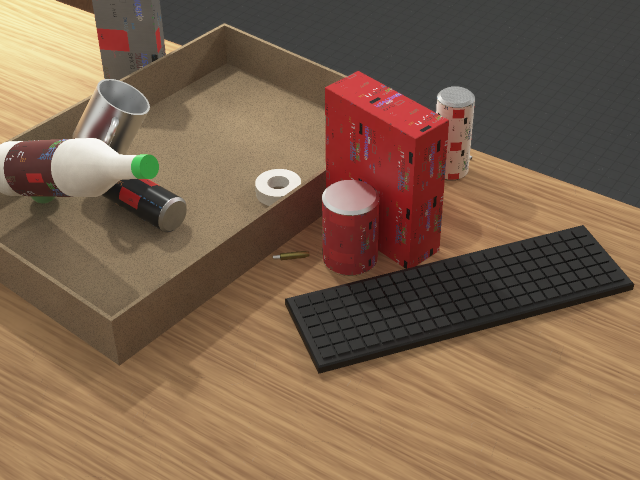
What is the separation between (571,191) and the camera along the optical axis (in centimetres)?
160.1

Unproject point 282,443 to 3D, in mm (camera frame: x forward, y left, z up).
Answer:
(1247, 42, -230)

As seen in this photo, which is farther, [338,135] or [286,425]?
[338,135]

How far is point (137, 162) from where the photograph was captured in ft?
4.376

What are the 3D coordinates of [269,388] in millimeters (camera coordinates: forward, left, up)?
(1312, 60, -177)

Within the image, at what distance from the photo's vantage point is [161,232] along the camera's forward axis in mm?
1535

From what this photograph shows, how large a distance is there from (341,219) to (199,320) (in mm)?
222

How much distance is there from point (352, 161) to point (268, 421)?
37.7 centimetres

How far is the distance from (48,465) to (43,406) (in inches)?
3.54

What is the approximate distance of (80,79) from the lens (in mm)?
1856

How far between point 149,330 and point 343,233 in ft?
0.900

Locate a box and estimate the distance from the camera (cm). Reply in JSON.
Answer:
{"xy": [390, 161], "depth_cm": 139.3}

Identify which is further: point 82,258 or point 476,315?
point 82,258

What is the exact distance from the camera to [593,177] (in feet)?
10.360

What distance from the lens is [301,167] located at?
1650mm

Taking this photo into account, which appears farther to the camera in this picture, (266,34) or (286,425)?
(266,34)

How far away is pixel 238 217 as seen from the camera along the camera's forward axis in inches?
61.38

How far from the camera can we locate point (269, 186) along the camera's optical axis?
1605 mm
